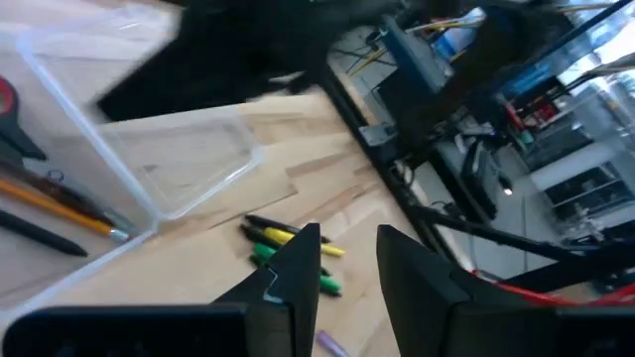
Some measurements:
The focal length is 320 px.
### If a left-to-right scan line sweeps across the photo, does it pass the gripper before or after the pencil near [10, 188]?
After.

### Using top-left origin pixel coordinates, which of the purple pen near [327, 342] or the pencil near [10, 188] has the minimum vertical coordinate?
The pencil.

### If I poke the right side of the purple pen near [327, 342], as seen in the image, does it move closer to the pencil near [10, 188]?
Yes.

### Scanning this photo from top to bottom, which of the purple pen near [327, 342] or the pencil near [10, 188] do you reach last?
The purple pen.

